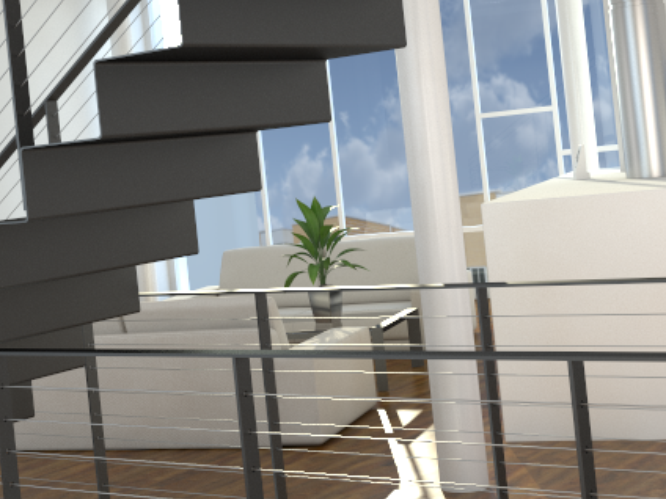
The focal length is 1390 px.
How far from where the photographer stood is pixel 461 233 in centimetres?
439

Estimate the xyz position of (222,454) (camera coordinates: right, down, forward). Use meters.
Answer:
(-0.41, 0.76, 5.23)

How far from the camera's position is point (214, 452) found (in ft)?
17.3

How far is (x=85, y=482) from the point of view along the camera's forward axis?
16.2ft

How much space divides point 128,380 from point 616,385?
71.2 inches

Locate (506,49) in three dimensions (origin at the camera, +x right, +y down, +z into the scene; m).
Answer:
(1.14, -1.33, 9.39)

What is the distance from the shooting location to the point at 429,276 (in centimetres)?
438

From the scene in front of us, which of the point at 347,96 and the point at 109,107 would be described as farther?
the point at 347,96

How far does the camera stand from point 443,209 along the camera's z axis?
4.35 metres

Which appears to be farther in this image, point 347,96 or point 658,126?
point 347,96

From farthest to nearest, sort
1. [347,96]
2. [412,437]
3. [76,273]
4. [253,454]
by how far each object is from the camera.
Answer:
[347,96] > [412,437] > [76,273] > [253,454]

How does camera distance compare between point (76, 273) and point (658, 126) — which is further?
point (658, 126)

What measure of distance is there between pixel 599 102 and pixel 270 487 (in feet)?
17.3

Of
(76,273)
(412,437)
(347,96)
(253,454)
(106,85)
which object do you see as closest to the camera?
(253,454)

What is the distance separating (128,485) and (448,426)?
1177 millimetres

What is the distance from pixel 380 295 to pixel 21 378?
3940 mm

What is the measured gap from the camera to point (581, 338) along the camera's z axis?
16.3 ft

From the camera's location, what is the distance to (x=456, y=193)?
4.38m

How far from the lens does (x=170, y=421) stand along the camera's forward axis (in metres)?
5.37

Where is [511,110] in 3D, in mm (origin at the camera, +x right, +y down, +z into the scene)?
(1164, -922, 9383)

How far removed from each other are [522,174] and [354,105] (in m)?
1.23

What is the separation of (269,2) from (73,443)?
2.91 meters

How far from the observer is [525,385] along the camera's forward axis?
199 inches
